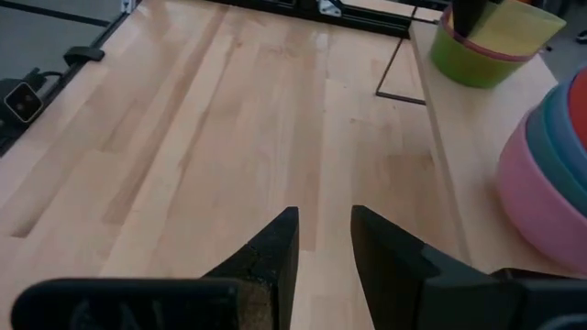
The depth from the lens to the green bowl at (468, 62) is 0.343 m.
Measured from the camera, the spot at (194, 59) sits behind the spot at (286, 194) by 0.142 m.
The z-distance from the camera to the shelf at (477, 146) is 0.306 m.
